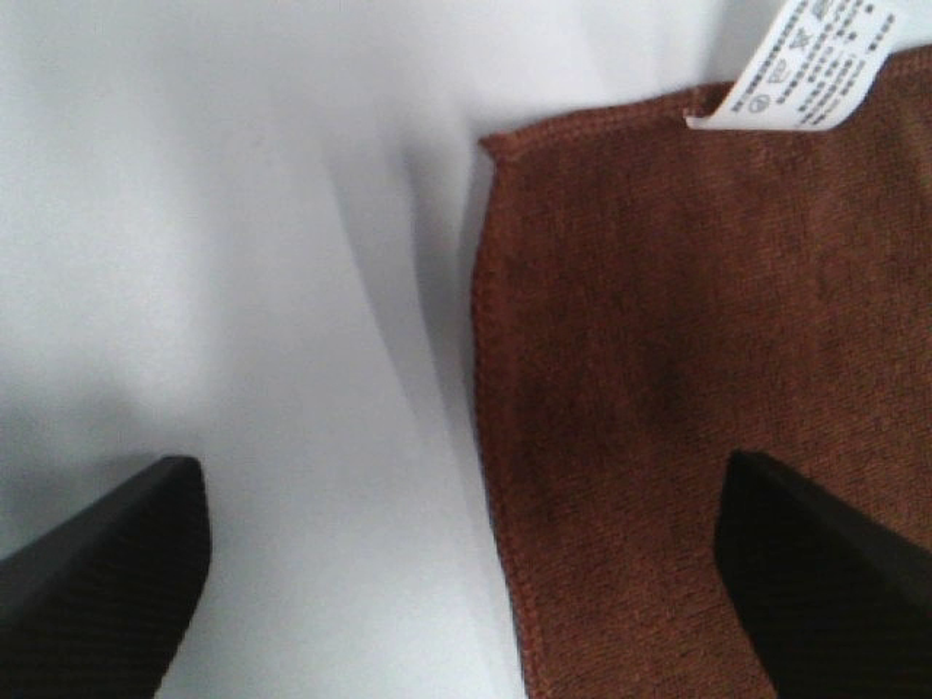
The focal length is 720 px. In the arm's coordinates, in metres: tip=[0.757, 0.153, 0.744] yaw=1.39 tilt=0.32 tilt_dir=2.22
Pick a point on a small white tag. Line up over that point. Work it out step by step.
Small white tag: pixel (810, 73)
Spot straight below the gripper: (440, 471)
Offset right in the image ≈ 0.061 m
Offset up in the image ≈ 0.074 m
Image right, in the arm's axes = (cos(yaw), sin(yaw)) = (cos(1.39), sin(1.39)) = (0.180, 0.984)
Image up, in the arm's axes = (-sin(yaw), cos(yaw)) = (-0.984, 0.180)
Move = offset right × image right + offset up × image up = 0.061 × (0.180, 0.984) + 0.074 × (-0.984, 0.180) = (-0.062, 0.073) m
Target = tip + move = (0.757, 0.153) + (-0.062, 0.073) = (0.695, 0.226) m
Distance to move = √((-0.062)² + 0.073²) = 0.096 m
Lined up before moving (within 0.02 m)? 0.096 ≥ 0.02, so no
